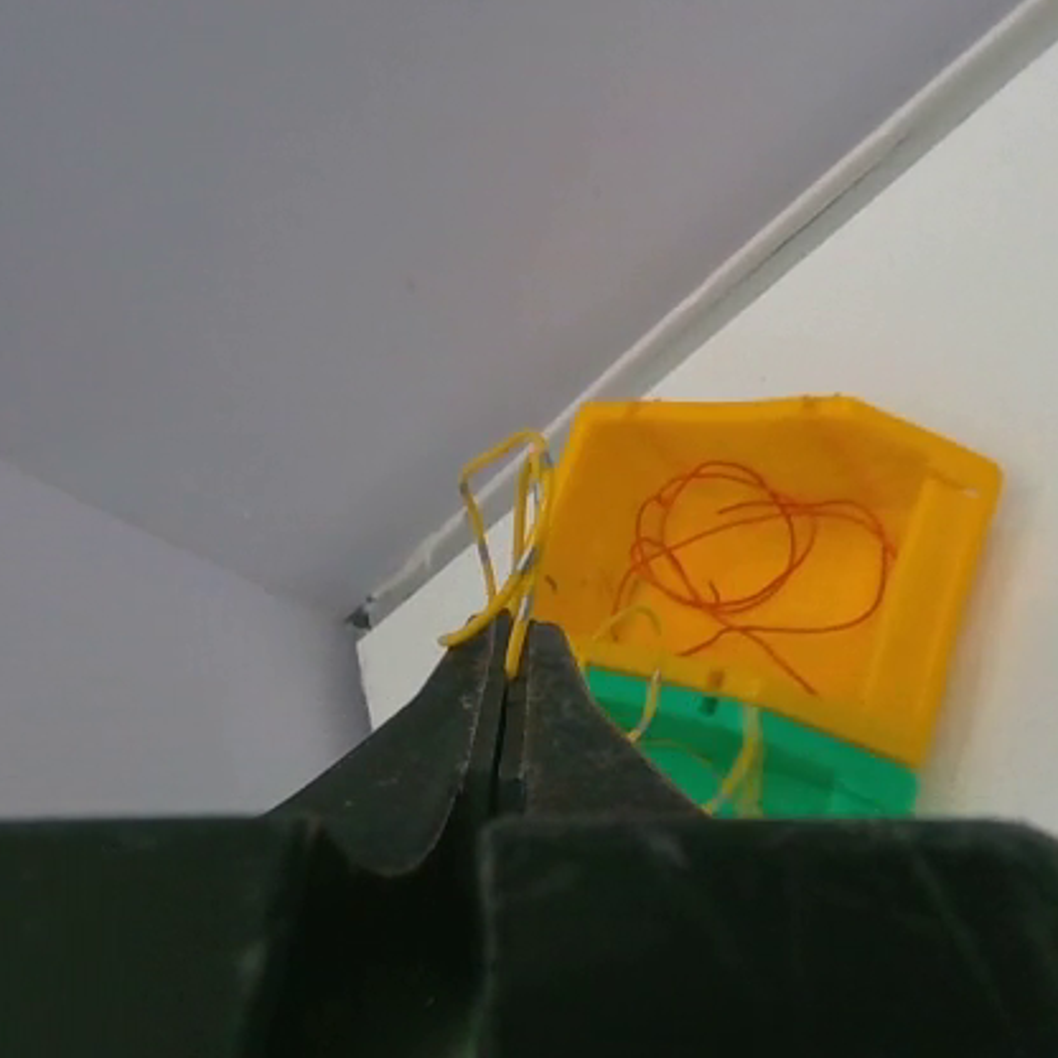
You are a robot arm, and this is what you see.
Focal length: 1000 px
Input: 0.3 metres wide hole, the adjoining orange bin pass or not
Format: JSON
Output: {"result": true}
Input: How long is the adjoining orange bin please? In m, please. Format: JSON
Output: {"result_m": 0.182}
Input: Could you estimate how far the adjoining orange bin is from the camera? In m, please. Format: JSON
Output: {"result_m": 0.444}
